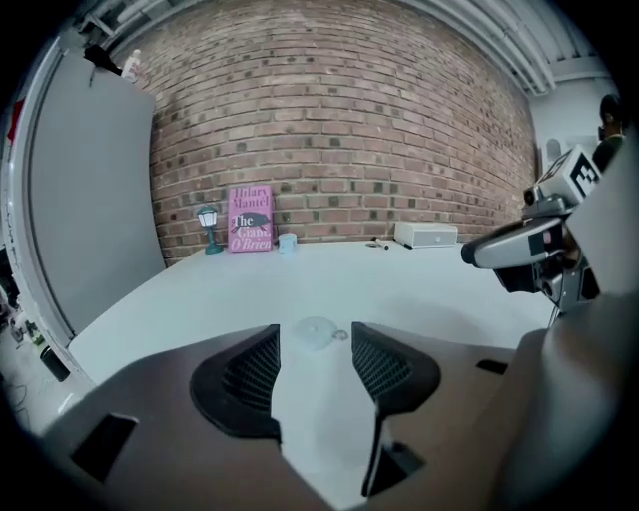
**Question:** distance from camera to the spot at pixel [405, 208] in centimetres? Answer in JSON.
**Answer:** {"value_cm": 61.7}

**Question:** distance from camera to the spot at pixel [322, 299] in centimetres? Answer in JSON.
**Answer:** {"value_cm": 26.6}

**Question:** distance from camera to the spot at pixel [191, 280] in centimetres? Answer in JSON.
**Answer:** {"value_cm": 32.0}

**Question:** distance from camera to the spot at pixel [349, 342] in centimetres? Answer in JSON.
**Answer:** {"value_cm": 17.7}

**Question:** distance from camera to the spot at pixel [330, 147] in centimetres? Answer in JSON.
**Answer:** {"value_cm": 50.9}

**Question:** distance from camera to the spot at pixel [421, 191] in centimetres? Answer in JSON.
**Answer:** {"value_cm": 59.7}

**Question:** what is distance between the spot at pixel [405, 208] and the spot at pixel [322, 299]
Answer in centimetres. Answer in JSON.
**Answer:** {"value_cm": 59.9}

